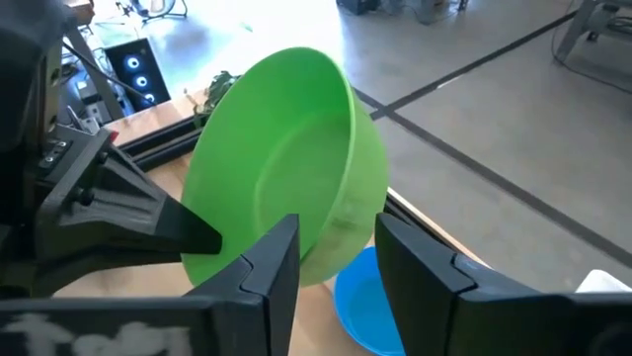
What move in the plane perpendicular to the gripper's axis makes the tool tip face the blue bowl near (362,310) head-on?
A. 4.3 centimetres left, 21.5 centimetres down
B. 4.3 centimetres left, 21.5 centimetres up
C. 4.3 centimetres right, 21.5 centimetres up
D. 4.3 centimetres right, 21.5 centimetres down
D
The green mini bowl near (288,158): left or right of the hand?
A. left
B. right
A
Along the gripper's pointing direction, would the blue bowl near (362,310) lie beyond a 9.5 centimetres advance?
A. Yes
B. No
A
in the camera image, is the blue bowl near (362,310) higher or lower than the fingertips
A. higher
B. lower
B
